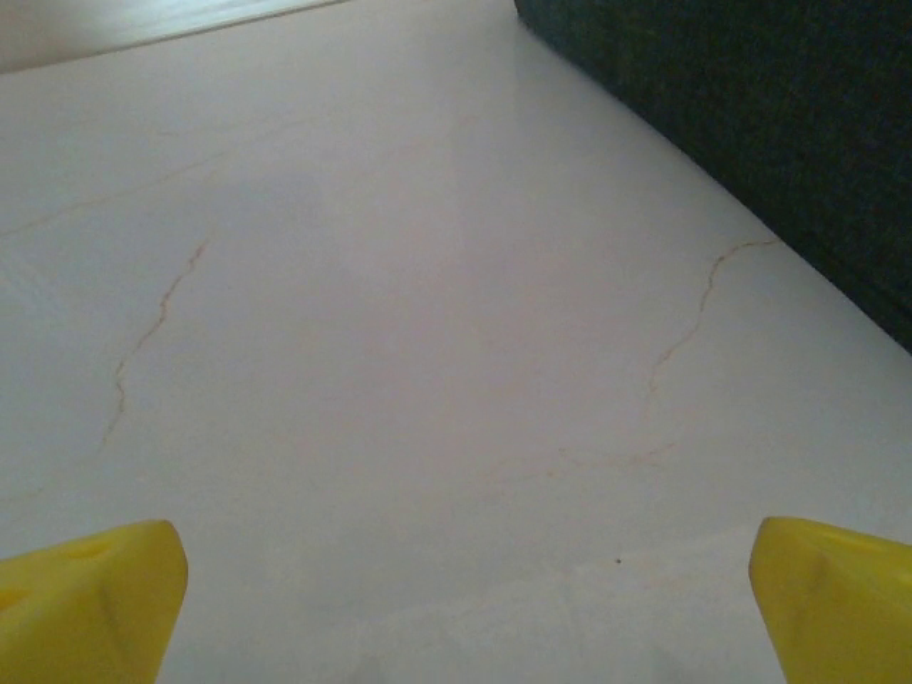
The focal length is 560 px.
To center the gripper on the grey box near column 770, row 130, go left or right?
Going by the photo, right.
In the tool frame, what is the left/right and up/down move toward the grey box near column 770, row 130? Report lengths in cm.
Move the gripper 10.5 cm right and 5.5 cm up.
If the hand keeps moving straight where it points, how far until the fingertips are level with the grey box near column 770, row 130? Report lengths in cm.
Around 13.4 cm forward.
